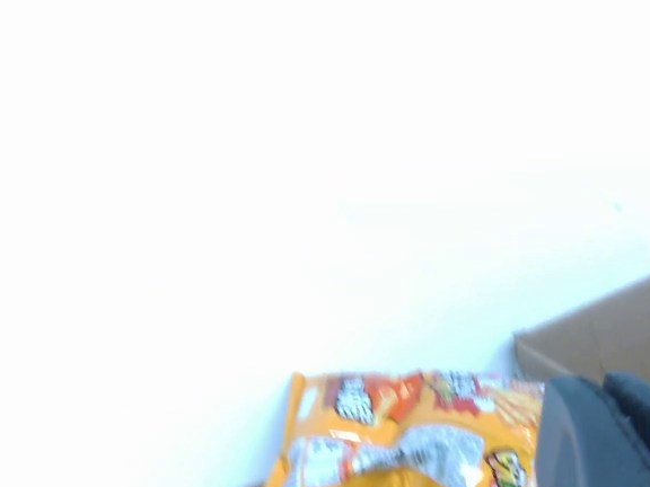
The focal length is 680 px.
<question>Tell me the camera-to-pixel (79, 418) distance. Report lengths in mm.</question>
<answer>583 millimetres</answer>
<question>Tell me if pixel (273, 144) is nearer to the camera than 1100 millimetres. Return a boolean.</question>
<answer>true</answer>
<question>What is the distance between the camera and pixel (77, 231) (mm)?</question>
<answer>547 millimetres</answer>
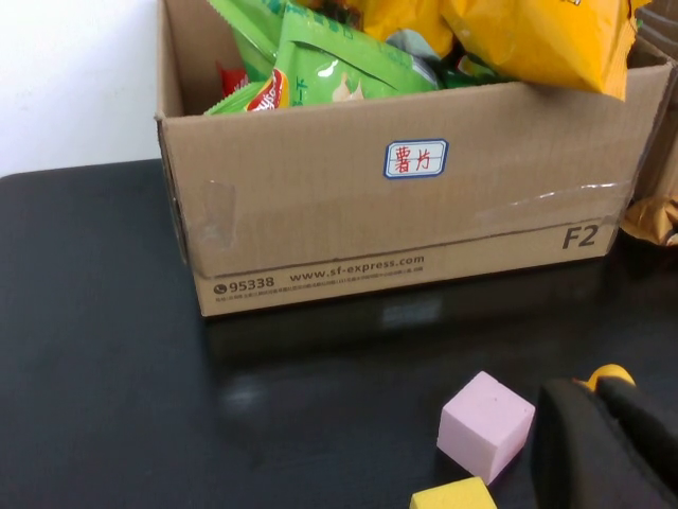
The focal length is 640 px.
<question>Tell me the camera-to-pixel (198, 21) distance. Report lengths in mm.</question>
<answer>517 millimetres</answer>
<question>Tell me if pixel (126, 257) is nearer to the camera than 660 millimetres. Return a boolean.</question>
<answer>true</answer>
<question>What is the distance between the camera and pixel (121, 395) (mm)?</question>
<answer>401 millimetres</answer>
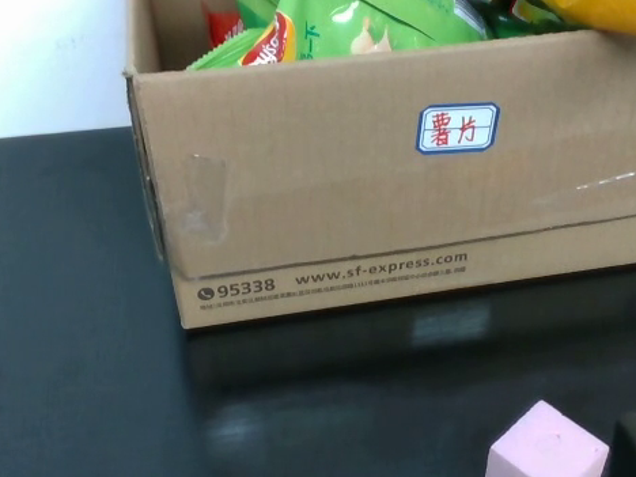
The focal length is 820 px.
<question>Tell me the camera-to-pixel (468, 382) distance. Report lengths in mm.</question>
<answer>419 millimetres</answer>
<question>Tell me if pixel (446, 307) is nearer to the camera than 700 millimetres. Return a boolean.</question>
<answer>true</answer>
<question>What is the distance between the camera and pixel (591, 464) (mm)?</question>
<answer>335 millimetres</answer>
